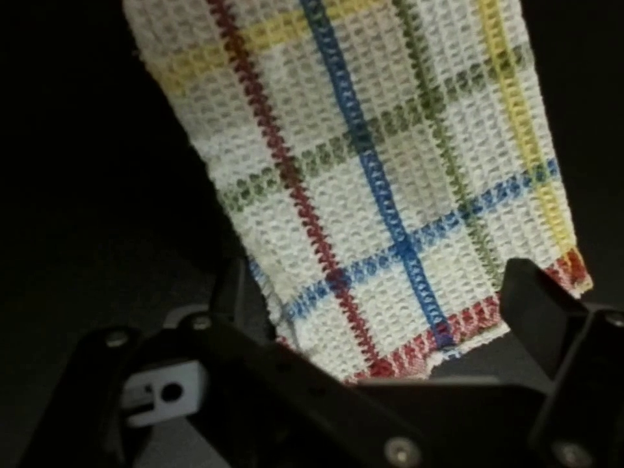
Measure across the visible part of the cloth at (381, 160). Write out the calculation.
Actual size ≈ 12.3 cm
Opposite edges: (220, 202), (544, 118)
Apparent size = √((544 − 220)² + (202 − 118)²) = 335 px
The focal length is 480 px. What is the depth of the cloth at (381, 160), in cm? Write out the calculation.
Distance = focal length × actual size ÷ apparent size = 480 × 12.3 ÷ 335 = 17.6 cm
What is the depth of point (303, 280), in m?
0.17
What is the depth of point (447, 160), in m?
0.18
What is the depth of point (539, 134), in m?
0.18
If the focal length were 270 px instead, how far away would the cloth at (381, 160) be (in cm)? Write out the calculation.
Distance = focal length × actual size ÷ apparent size = 270 × 12.3 ÷ 335 = 9.9 cm
